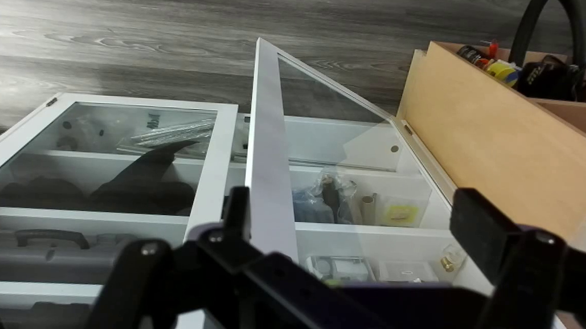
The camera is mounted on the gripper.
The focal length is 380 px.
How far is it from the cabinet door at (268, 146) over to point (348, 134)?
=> They're about 91.8 cm apart.
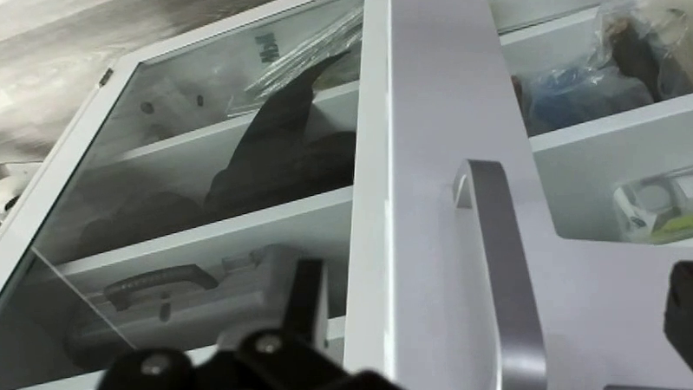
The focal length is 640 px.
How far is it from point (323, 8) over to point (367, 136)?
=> They're about 53.3 cm apart.
